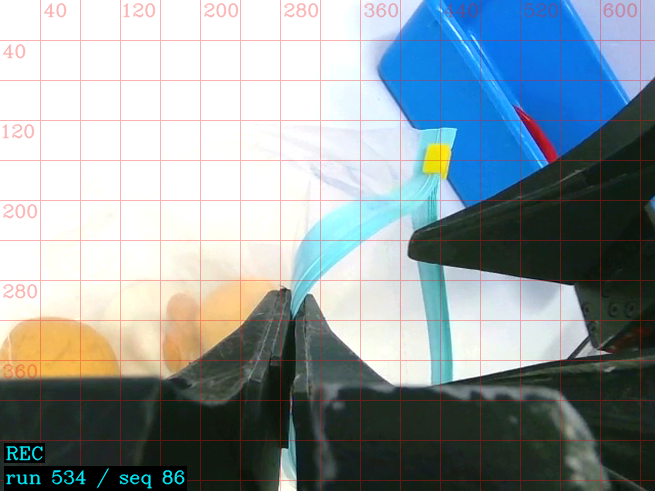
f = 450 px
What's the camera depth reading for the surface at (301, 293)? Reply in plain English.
0.128 m.
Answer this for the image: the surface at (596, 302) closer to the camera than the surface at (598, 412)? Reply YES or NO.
NO
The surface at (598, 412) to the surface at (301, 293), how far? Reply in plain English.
~0.084 m
